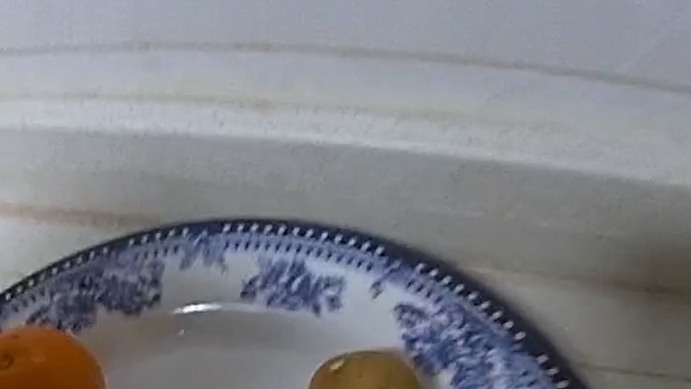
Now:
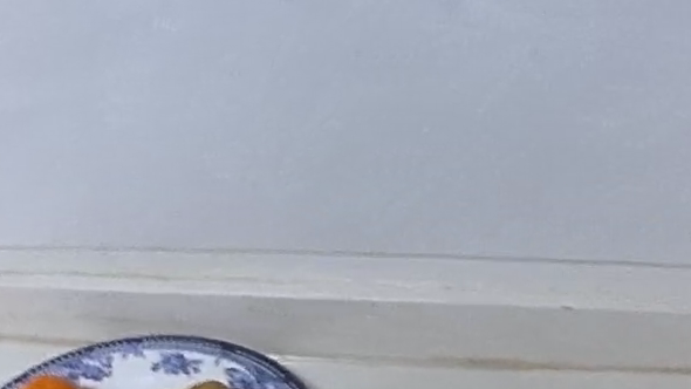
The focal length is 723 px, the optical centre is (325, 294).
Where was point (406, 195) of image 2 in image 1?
out of view
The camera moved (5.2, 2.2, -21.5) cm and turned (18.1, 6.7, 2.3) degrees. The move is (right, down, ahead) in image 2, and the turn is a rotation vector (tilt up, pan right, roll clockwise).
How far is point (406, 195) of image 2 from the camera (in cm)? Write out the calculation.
Same point in image 1: out of view, so can't triangulate
Depth by eye ≈ 37.1 cm
